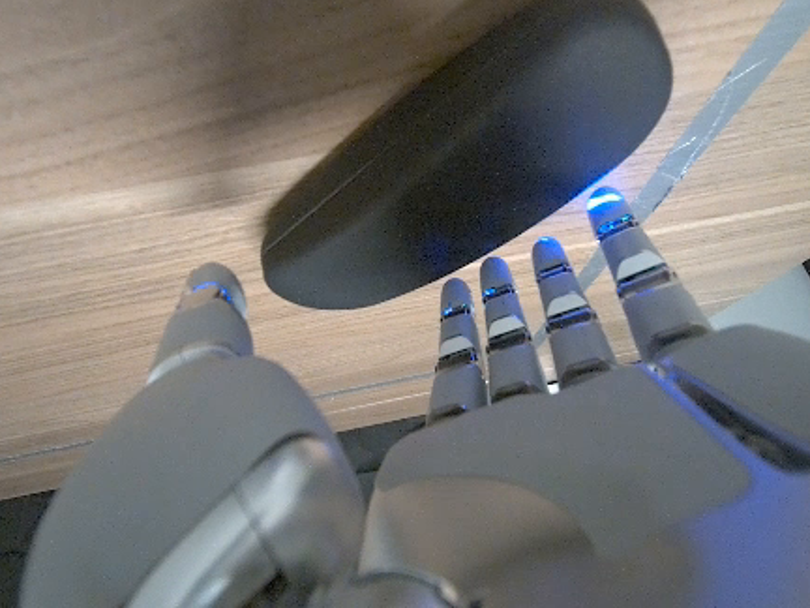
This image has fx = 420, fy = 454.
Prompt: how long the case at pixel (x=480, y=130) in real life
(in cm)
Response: 15 cm.

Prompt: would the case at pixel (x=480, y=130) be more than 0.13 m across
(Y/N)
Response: N.

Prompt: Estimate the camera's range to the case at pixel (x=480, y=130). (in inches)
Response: 5 in.

